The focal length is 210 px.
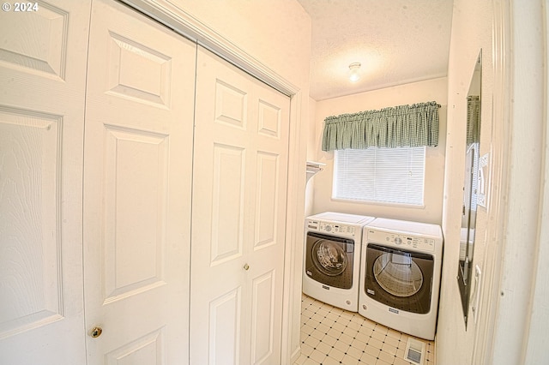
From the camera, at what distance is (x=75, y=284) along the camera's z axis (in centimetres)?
63

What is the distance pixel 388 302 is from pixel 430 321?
34 centimetres

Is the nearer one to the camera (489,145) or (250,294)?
(489,145)

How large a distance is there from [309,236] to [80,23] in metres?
2.38

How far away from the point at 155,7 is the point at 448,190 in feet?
6.84

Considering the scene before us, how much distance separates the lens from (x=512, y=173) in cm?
35

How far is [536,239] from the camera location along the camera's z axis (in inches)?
13.1

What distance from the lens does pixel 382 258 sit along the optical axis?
2.03m

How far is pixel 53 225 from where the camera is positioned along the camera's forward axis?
60cm

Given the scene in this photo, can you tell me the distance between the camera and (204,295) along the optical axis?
39.7 inches

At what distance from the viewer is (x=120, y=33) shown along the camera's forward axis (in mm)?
696

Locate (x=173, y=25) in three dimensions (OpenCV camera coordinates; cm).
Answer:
(-41, -63, 83)

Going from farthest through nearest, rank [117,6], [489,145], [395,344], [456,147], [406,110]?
[406,110] → [395,344] → [456,147] → [117,6] → [489,145]

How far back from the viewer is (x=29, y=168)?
56 centimetres

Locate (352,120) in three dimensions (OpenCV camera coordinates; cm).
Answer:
(109, -87, 288)

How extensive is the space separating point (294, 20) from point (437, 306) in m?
2.62

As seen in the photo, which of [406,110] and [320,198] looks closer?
[406,110]

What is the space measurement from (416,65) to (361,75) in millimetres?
547

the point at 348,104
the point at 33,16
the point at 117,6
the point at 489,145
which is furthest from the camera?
the point at 348,104

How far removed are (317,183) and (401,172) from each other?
1131 millimetres

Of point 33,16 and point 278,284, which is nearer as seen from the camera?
point 33,16

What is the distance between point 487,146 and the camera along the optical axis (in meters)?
0.48

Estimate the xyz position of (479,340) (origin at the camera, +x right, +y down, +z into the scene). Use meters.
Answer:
(0.40, 0.30, 0.39)
